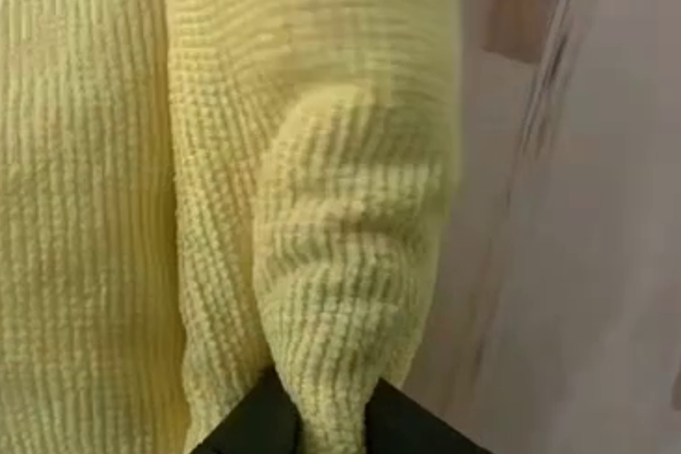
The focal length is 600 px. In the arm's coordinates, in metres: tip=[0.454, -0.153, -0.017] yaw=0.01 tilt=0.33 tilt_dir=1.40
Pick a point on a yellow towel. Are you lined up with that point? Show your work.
Yellow towel: at (136, 133)
Where the gripper would land: (332, 399)
Error right in the image ≈ -0.034 m
Error up in the image ≈ 0.045 m
Image right, in the arm's axes = (cos(yaw), sin(yaw)) = (cos(0.01), sin(0.01)) = (1.000, 0.010)
Image up, in the arm's axes = (-sin(yaw), cos(yaw)) = (-0.010, 1.000)
Move = error right * image right + error up * image up = -0.034 * (1.000, 0.010) + 0.045 * (-0.010, 1.000) = (-0.034, 0.045) m
Target = tip + move = (0.454, -0.153) + (-0.034, 0.045) = (0.420, -0.108) m
Length of the move = sqrt((-0.034)^2 + 0.045^2) = 0.056 m
Lined up (within 0.02 m)? 0.056 >= 0.02, so no
